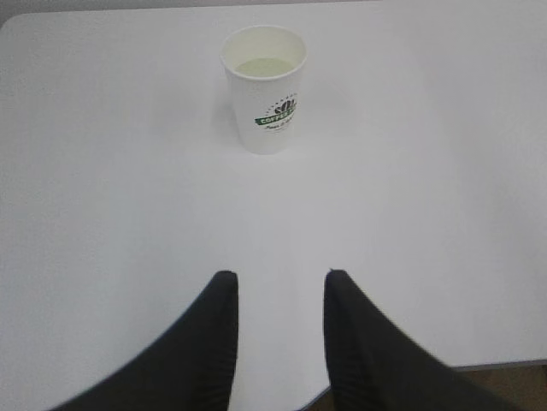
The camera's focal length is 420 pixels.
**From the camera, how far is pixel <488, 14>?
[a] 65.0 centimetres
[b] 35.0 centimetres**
[a] 65.0 centimetres

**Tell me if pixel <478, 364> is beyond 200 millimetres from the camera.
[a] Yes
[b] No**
[a] Yes

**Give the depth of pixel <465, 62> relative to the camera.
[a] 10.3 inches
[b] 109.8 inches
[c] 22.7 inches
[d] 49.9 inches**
[c] 22.7 inches

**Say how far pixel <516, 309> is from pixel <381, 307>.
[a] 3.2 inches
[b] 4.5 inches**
[b] 4.5 inches

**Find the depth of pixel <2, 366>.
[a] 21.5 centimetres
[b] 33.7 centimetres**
[b] 33.7 centimetres

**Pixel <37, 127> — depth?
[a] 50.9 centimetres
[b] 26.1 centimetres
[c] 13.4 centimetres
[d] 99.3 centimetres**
[a] 50.9 centimetres

